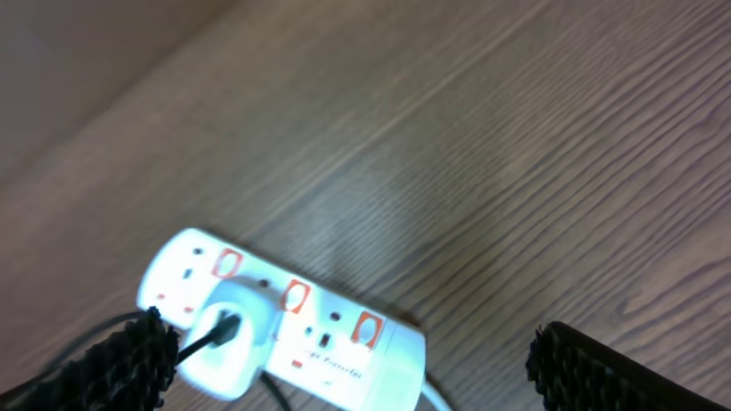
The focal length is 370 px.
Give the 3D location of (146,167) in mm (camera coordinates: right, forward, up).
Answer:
(-179, 306, 31)

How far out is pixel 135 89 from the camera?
0.315 meters

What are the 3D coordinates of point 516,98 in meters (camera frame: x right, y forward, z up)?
(0.119, 0.284, 0.081)

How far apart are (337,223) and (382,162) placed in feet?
0.190

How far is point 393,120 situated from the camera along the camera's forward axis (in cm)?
29.1

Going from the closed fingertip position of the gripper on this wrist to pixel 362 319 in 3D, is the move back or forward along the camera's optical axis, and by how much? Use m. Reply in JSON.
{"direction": "forward", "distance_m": 0.158}

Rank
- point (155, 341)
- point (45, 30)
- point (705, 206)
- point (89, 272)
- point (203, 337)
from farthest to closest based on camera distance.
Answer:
point (89, 272) → point (705, 206) → point (45, 30) → point (203, 337) → point (155, 341)

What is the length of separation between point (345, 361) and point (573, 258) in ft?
0.585

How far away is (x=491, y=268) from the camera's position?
27.1cm

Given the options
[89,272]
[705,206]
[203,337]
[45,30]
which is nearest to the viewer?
[203,337]

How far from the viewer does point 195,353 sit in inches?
8.93

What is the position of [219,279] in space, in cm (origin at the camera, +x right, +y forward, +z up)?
(-10.0, 26.0, -5.3)

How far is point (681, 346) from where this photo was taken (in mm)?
254

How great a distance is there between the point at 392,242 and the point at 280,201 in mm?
93

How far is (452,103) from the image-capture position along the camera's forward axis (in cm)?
28.8

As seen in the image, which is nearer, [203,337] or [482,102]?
[203,337]

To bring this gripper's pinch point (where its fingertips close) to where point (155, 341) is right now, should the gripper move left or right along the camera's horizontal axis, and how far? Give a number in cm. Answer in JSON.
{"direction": "left", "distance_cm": 4.8}

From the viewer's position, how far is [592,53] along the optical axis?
28.3 centimetres

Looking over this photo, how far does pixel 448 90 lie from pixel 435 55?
0.031m

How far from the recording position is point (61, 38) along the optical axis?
0.250 metres

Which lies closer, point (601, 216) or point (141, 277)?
point (601, 216)

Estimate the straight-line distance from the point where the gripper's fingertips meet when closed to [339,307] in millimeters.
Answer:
165

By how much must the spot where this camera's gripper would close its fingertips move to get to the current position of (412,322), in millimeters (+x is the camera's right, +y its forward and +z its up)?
(37, 176, -52)

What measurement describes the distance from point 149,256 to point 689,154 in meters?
0.419

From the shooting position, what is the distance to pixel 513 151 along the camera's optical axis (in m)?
0.280

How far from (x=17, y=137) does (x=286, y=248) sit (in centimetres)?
22.8
